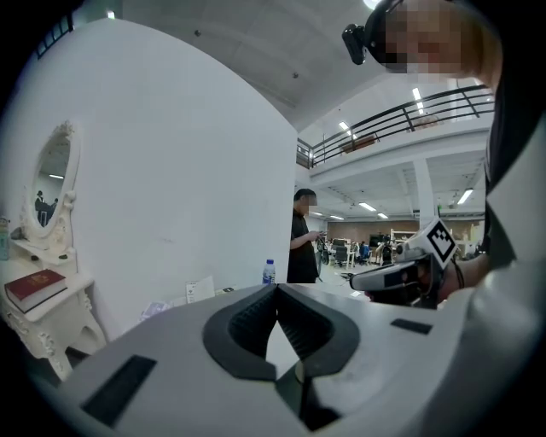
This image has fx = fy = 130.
Depth order question: does the surface at (229, 203) come after the surface at (321, 111) going away from the camera?
A) No B) Yes
A
Let me know the depth of the surface at (282, 258).
A) 144.3 cm B) 224.1 cm C) 92.9 cm D) 59.8 cm
C
Which is closer to the camera if you compare the surface at (369, 136) and the surface at (331, 234)?
A) the surface at (369, 136) B) the surface at (331, 234)
A
Estimate the true distance between the surface at (254, 112) and the surface at (321, 111).
A) 215.8 cm B) 54.0 cm C) 107.9 cm D) 431.7 cm
D
